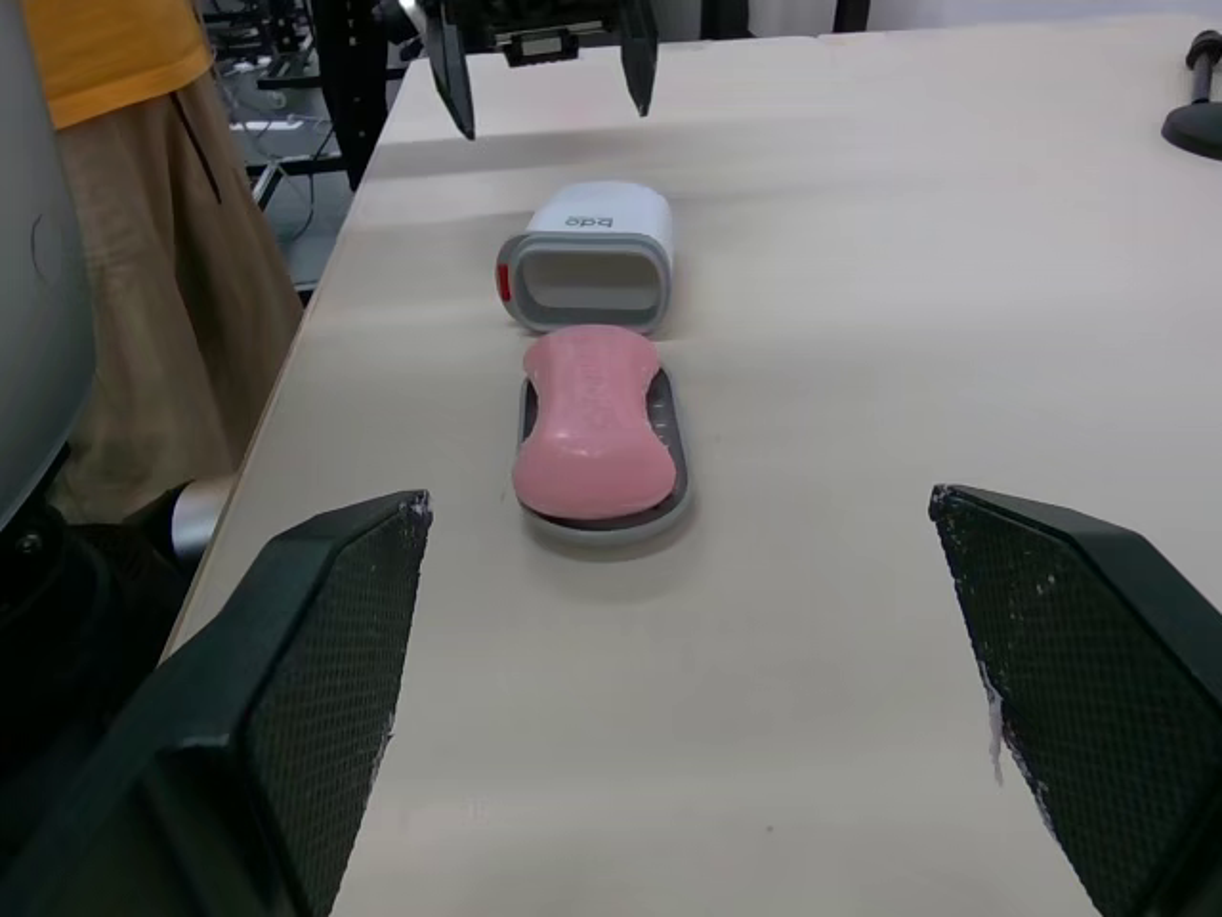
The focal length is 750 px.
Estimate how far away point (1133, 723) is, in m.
0.064
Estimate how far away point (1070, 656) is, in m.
0.073
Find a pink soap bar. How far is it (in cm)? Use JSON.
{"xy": [592, 459], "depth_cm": 20.6}
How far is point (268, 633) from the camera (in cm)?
6.2
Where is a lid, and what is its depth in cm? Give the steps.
Location: (558, 277)
Opposite edges: (497, 280), (668, 283)
Apparent size = sqrt((668 - 497)^2 + (283 - 280)^2) = 171 px
Physical size ≈ 6.9 cm
Depth = focal length * physical size / apparent size = 750 * 6.9 / 171 = 30.3 cm
